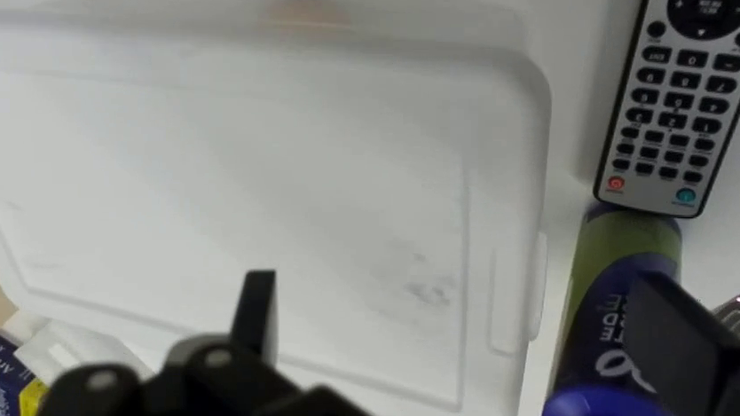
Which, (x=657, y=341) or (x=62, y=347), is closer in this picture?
(x=657, y=341)

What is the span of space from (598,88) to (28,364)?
0.658 metres

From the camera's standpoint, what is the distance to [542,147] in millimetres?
228

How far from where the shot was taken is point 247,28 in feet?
0.818

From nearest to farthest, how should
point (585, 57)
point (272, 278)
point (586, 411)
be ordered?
point (272, 278) < point (586, 411) < point (585, 57)

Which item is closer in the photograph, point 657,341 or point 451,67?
point 657,341

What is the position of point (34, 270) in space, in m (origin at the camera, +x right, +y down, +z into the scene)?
(-0.208, 0.038, 0.390)

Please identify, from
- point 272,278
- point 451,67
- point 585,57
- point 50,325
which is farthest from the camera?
point 50,325

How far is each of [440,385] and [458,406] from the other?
1.5 centimetres

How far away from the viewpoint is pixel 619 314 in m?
0.291

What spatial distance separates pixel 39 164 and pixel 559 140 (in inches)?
10.71

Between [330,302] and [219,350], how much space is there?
0.196m

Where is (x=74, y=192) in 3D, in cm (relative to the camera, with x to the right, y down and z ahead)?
(-15.6, -0.8, 33.3)

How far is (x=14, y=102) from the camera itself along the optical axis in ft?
1.013

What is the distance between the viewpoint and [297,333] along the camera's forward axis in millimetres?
333

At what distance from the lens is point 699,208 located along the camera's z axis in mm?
327

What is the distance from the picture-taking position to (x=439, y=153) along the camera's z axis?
238mm

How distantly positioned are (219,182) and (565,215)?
0.647 feet

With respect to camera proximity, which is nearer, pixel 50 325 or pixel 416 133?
pixel 416 133

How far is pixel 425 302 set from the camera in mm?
287

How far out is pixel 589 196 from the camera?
0.361 m

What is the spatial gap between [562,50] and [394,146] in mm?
126

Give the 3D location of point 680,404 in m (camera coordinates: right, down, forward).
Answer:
(0.064, 0.041, 0.140)
